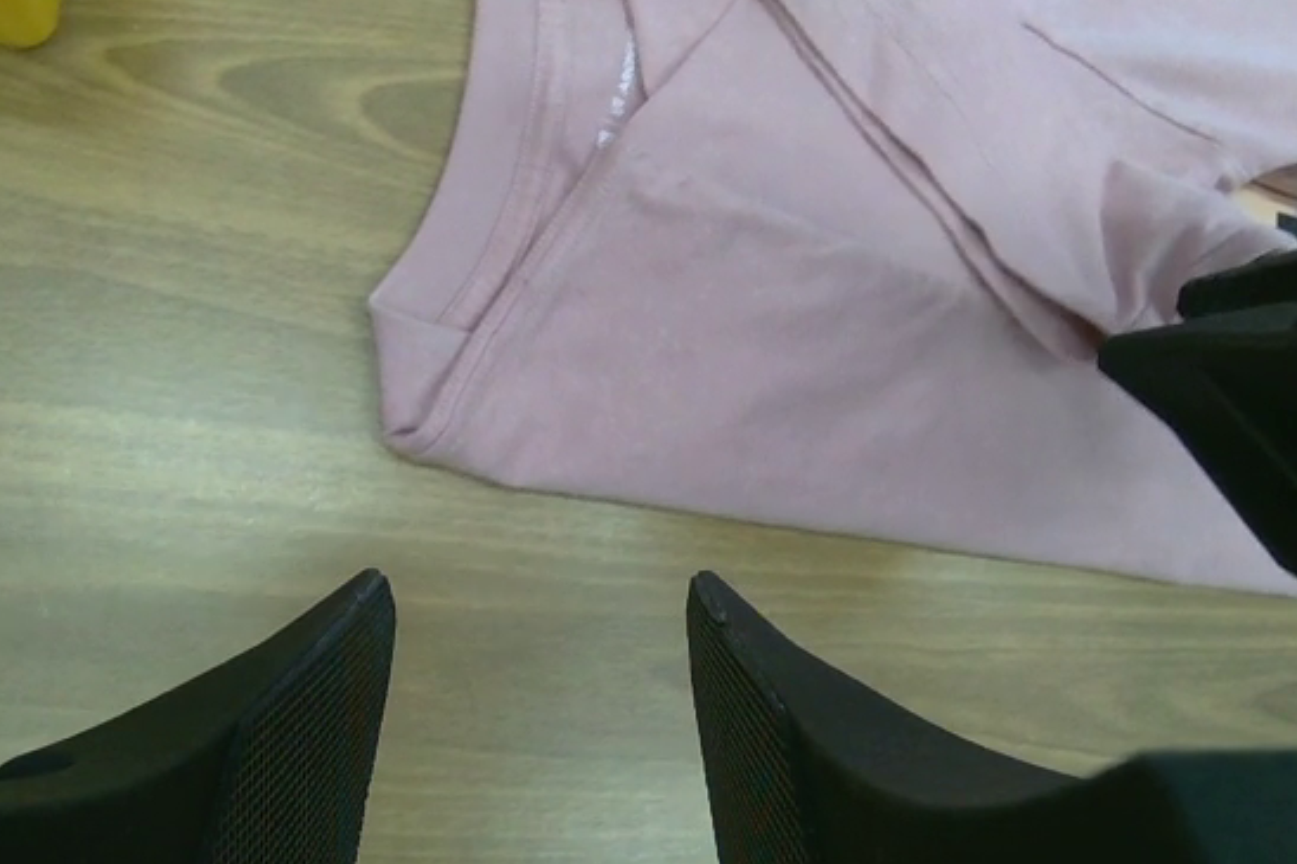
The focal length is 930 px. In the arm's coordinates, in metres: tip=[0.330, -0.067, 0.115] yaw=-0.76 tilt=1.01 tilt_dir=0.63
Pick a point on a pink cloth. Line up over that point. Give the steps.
Pink cloth: at (817, 181)
Spot straight below the gripper: (449, 587)
Gap right in the picture ≈ 0.108 m
Gap up in the picture ≈ 0.121 m
Picture right, in the arm's axes = (cos(yaw), sin(yaw)) = (cos(-0.76), sin(-0.76)) = (0.725, -0.689)
Picture up, in the arm's axes = (-sin(yaw), cos(yaw)) = (0.689, 0.725)
Move = gap right × picture right + gap up × picture up = 0.108 × (0.725, -0.689) + 0.121 × (0.689, 0.725) = (0.162, 0.013) m
Target = tip + move = (0.330, -0.067) + (0.162, 0.013) = (0.492, -0.054) m
Length of the move = √(0.162² + 0.013²) = 0.163 m
Lined up to begin with (within 0.02 m)? 0.163 ≥ 0.02, so no
